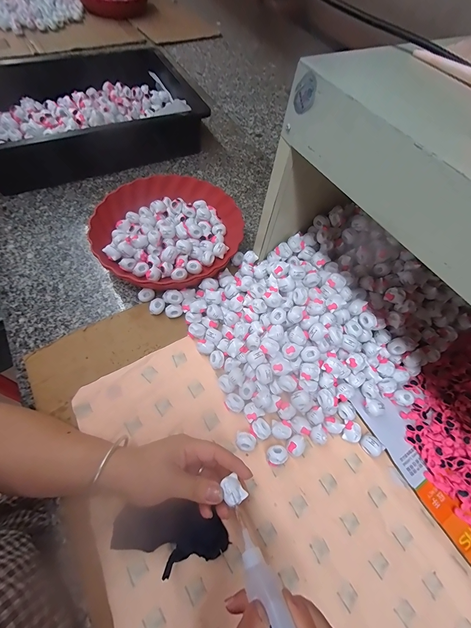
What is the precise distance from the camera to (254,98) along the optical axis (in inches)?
28.74

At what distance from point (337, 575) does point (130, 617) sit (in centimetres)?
21.1

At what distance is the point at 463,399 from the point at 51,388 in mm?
551

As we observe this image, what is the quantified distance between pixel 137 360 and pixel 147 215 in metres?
0.248

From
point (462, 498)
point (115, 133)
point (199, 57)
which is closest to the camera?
point (462, 498)

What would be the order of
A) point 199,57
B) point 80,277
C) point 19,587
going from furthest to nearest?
point 199,57, point 80,277, point 19,587

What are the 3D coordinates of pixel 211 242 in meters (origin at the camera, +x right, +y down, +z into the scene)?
(-0.041, -0.125, 0.455)

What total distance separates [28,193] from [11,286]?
21.0 centimetres

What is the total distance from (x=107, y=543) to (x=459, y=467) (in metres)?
0.409

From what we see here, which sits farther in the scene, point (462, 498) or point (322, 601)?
point (462, 498)

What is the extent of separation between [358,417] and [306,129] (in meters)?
0.346

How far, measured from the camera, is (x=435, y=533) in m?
0.302

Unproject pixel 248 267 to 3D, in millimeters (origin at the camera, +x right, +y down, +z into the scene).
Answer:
(21, -74, 411)

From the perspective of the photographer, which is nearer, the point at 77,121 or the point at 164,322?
the point at 164,322

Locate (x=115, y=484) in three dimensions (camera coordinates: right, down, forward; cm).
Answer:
(-11.4, 16.1, 24.7)

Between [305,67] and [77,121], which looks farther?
[77,121]

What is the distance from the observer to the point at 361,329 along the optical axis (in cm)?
35.2

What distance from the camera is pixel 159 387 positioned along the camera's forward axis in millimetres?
351

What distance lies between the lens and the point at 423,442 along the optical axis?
1.082 ft

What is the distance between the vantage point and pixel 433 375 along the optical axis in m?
0.383

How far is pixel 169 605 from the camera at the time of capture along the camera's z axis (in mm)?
255

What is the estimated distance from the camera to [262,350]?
13.61 inches

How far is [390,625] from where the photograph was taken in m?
0.265
